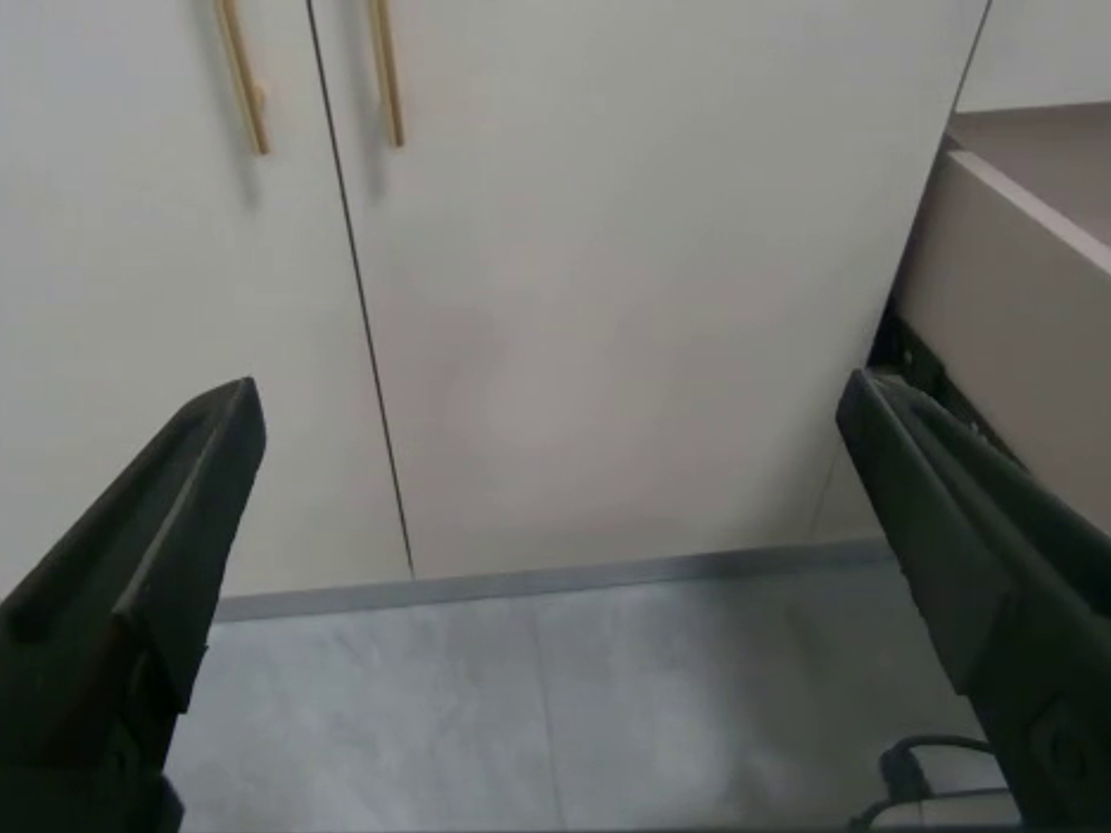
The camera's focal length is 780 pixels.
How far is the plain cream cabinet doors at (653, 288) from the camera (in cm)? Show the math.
True span ≈ 39.0 cm
Endpoints: (366, 288), (886, 288)
Apparent span = 886 - 366 = 520 px
Distance from the camera = focal length × true span / apparent span = 780 × 39.0 / 520 = 58.5 cm
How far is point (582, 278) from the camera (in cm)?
55.7
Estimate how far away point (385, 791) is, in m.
0.715
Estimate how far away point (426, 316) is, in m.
0.565
